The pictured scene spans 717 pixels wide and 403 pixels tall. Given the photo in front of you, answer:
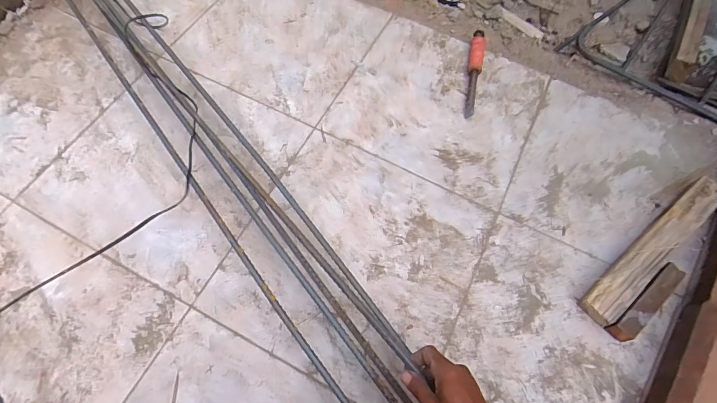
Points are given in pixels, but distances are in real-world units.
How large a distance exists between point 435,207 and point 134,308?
54.2 cm

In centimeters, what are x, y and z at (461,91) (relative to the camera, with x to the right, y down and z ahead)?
(22.7, -24.2, 79.1)

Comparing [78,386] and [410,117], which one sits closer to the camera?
[78,386]

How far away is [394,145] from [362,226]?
186 millimetres

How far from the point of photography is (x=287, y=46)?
840 millimetres

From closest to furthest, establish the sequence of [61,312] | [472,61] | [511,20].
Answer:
[61,312] < [472,61] < [511,20]

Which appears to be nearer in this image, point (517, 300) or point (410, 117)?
point (517, 300)

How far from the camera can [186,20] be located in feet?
2.889

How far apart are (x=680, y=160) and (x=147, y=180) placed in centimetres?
106.2

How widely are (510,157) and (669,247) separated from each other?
0.308 metres

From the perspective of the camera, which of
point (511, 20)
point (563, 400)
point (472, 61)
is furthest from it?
point (511, 20)

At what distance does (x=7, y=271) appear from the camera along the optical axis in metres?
0.639

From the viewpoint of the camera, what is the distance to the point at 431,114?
0.772 m

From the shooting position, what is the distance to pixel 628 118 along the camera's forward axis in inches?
30.69

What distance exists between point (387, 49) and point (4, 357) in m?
0.892

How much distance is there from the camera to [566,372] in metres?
0.576

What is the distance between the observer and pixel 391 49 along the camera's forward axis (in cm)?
84.2

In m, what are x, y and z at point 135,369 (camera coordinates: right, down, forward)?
(-0.343, 0.260, 0.580)

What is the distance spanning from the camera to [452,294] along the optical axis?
0.622 metres

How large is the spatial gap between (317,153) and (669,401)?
691 mm

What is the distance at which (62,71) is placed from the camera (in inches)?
31.84

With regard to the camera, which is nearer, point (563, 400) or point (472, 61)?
point (563, 400)

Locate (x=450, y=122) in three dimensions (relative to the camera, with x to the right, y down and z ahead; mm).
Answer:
(195, -168, 760)
